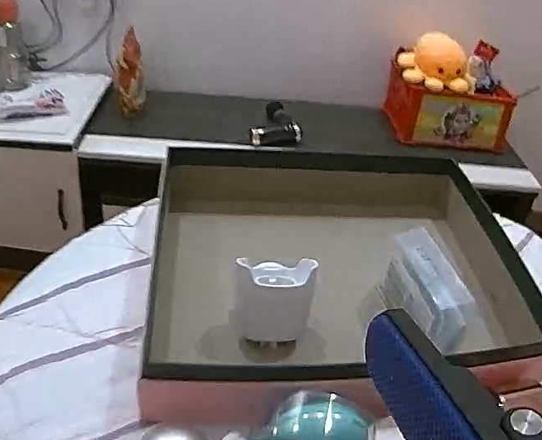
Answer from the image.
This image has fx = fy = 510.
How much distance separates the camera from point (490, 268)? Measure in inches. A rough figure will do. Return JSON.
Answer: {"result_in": 16}
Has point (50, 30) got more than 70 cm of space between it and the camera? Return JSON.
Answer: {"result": true}
